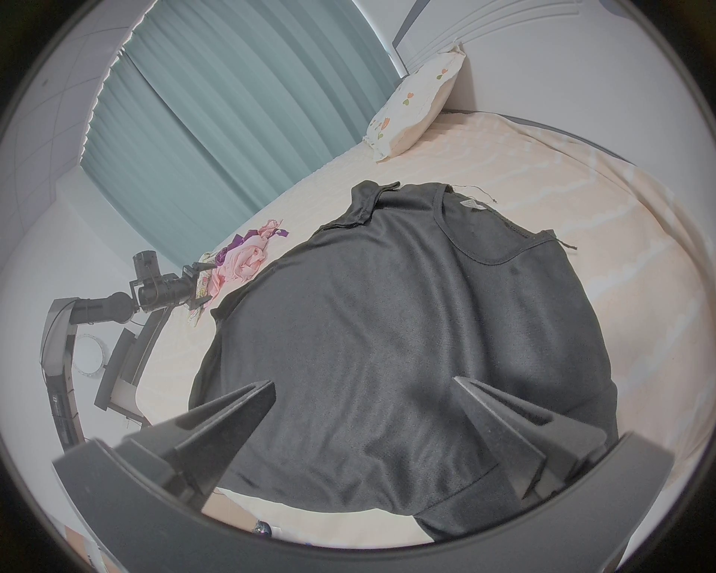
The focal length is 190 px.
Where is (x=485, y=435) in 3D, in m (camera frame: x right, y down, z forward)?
(0.054, 0.062, 0.060)

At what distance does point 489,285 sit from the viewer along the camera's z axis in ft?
0.52

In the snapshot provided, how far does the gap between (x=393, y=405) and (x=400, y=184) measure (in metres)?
0.37

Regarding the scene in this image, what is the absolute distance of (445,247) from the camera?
203 millimetres

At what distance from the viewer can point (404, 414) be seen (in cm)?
13.1

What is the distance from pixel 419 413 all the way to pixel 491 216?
22.5 cm

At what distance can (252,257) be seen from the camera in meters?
0.51

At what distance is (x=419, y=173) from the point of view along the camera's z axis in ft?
1.21

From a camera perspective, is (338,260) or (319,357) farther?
(338,260)

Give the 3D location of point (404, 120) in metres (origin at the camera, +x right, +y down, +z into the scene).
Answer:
(0.135, -0.482, 0.446)

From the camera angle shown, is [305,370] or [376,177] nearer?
[305,370]

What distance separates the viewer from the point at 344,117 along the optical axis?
113.1 centimetres

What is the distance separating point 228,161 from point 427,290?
1913mm

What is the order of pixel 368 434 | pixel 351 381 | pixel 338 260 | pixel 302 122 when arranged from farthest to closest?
pixel 302 122 > pixel 338 260 > pixel 351 381 > pixel 368 434

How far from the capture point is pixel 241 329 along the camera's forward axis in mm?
340

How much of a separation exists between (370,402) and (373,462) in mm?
49

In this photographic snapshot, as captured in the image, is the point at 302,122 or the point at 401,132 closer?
the point at 401,132

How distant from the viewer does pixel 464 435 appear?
0.319 feet

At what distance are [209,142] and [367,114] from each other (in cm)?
129.9

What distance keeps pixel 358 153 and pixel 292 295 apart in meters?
0.79

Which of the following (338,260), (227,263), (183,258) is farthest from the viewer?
(183,258)

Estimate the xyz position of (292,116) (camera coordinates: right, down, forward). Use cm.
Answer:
(-47.5, -124.3, 109.0)

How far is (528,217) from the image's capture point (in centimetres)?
17.5
